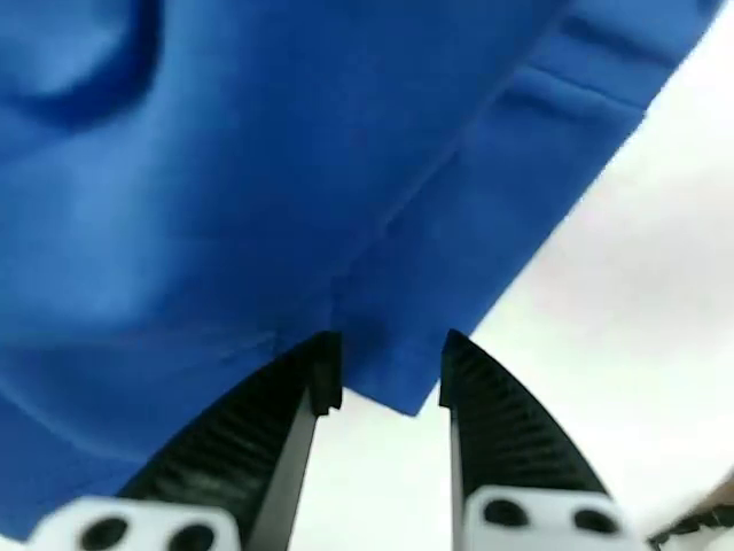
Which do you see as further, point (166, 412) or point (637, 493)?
point (637, 493)

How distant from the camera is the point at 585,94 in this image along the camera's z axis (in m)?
0.128

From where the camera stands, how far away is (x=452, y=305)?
15.2 cm

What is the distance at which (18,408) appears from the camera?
146mm

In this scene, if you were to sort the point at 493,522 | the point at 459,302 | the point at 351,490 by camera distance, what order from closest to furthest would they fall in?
the point at 493,522, the point at 459,302, the point at 351,490

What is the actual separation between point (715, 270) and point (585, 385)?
0.179ft

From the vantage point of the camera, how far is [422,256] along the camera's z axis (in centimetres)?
14.2

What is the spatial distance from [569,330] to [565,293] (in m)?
0.015

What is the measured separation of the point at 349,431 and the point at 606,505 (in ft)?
0.352

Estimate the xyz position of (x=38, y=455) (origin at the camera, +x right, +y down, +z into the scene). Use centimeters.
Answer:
(-9.9, 5.4, 15.7)

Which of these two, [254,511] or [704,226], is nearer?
[254,511]

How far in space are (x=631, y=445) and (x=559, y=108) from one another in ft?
0.457

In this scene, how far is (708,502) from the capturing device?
234mm

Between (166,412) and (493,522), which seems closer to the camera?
(493,522)

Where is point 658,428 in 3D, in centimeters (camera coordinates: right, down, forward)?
(11.1, 5.8, 19.7)

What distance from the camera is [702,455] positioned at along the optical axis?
20.9 centimetres

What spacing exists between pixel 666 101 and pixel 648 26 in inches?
0.87

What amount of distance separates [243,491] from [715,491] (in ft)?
0.785

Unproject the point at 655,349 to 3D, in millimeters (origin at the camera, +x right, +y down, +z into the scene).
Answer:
(98, 25, 176)

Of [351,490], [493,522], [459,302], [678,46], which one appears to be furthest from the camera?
[351,490]

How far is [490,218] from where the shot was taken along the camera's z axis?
14.0 centimetres

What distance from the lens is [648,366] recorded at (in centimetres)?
18.0

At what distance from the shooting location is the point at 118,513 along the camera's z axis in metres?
0.074
